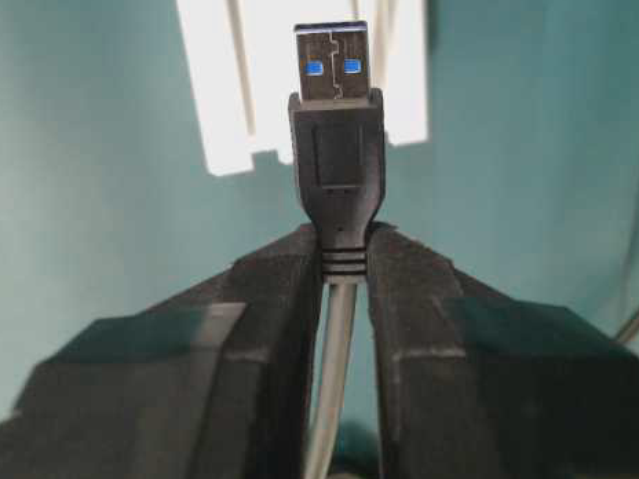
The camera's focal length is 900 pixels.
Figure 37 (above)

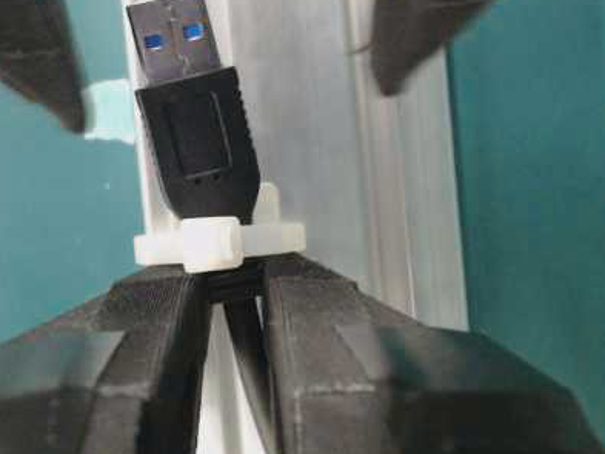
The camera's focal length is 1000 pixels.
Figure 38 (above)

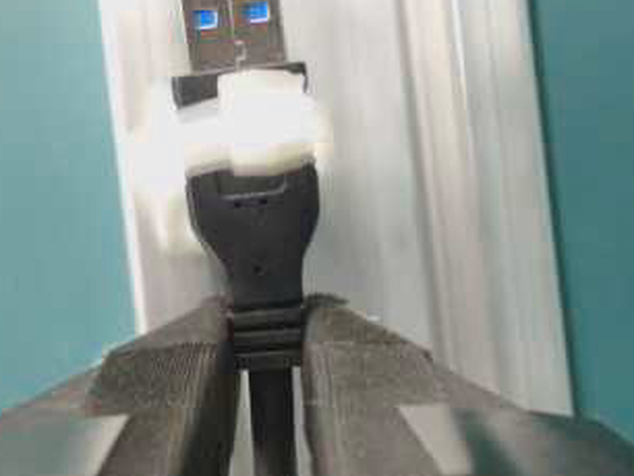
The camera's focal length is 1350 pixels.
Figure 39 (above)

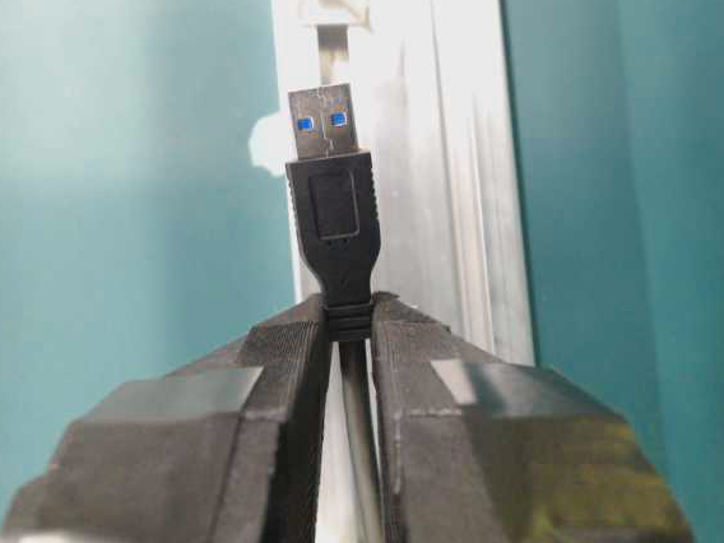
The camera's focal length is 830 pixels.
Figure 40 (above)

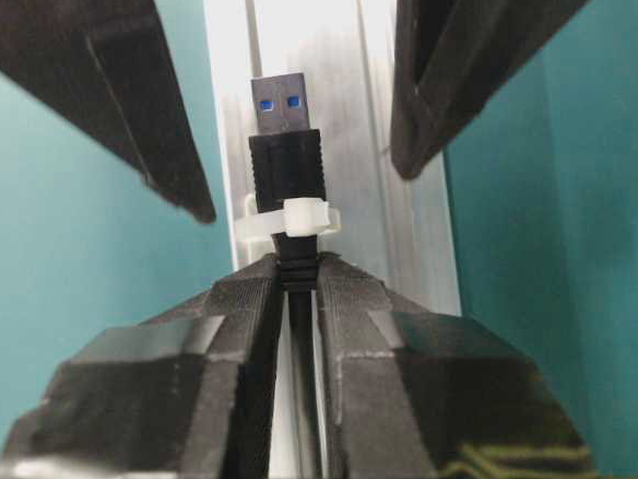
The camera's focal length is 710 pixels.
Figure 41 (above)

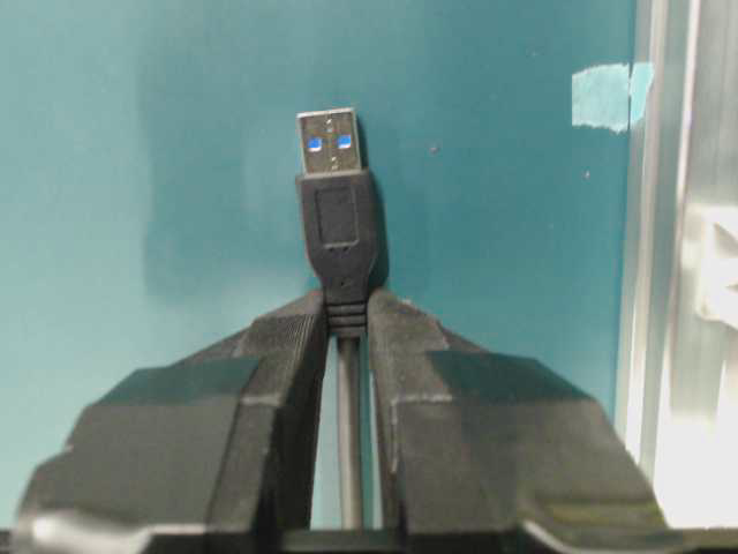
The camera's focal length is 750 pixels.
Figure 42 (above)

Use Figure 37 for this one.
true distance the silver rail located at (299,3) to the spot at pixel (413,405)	0.160 m
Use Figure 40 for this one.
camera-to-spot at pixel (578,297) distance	0.239 m
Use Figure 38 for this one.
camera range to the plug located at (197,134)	0.156 m
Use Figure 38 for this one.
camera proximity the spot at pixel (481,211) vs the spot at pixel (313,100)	the spot at pixel (313,100)
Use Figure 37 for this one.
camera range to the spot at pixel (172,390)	0.077 m
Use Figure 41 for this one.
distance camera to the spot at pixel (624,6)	0.228 m
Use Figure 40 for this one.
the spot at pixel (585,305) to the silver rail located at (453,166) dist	0.060 m
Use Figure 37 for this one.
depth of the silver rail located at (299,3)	0.220 m
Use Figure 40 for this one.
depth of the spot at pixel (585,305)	0.239 m
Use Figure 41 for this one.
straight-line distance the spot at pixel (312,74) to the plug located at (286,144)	0.046 m
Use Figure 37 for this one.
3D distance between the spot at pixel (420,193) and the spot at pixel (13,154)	0.118 m
